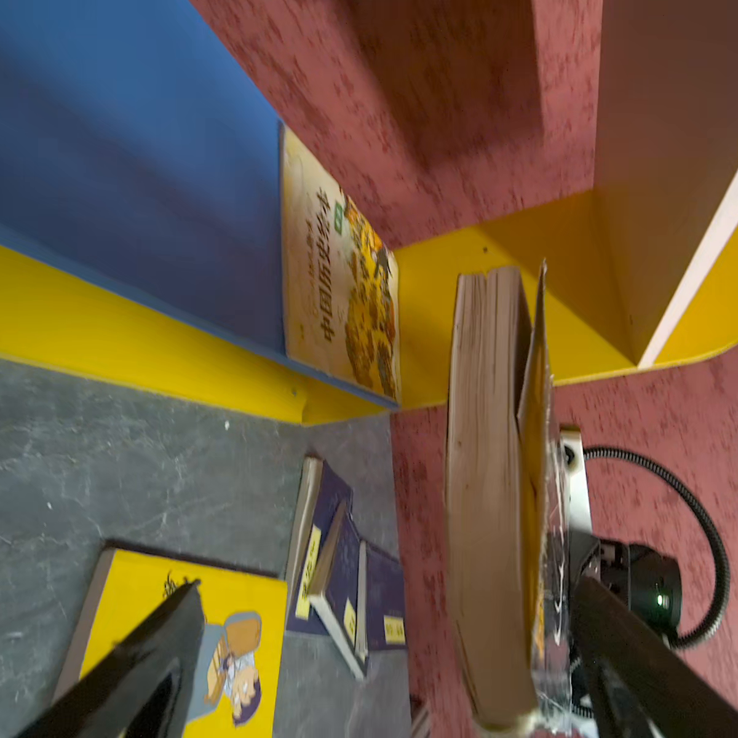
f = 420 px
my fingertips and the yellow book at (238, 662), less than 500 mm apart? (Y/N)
Y
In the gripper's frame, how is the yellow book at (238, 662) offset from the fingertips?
132 mm to the left; 306 mm down; 164 mm forward
